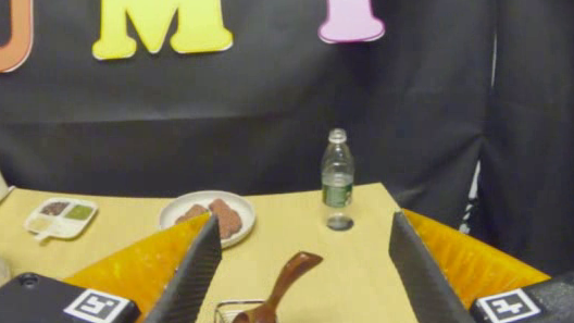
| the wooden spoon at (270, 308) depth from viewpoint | 37.6cm. |
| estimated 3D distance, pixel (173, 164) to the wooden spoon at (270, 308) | 57.5cm. |
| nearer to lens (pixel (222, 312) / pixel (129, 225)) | Pixel (222, 312). |
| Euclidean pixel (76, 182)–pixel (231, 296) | 59.6cm. |
